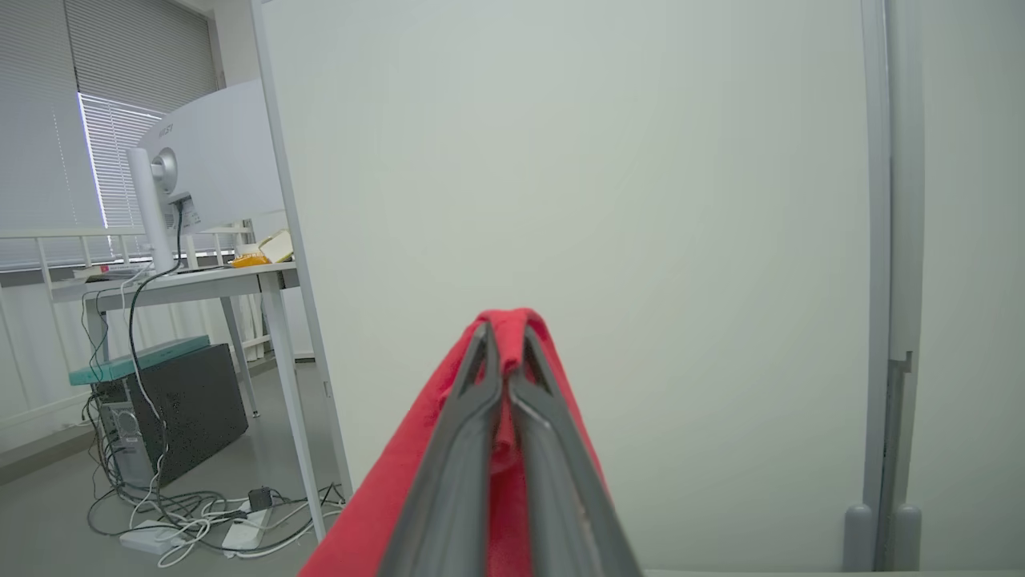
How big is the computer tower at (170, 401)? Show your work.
True span ≈ 38.3 cm
Edge pixels: (157, 363), (192, 467)
Apparent span = √((192 - 157)² + (467 - 363)²) = 110 px
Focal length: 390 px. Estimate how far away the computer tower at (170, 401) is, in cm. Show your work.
Distance = focal length · true span / apparent span = 390 · 38.3 / 110 = 135.8 cm
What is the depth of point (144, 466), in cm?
118.5
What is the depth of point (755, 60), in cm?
55.8
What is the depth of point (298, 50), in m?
0.678
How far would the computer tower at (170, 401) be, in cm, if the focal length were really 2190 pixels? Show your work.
Distance = focal length · true span / apparent span = 2190 · 38.3 / 110 = 762.5 cm
